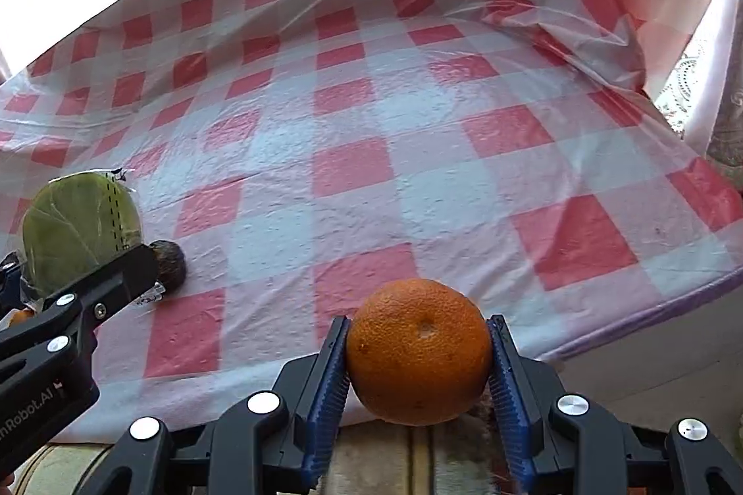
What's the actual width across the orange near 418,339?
Roughly 3.7cm.
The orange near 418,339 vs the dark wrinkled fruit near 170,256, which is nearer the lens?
The orange.
